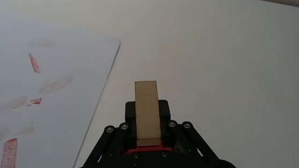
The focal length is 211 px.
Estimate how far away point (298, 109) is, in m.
0.25
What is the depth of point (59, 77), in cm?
26.5
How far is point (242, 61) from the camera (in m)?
0.29
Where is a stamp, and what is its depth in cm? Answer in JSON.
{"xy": [146, 112], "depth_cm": 15.9}
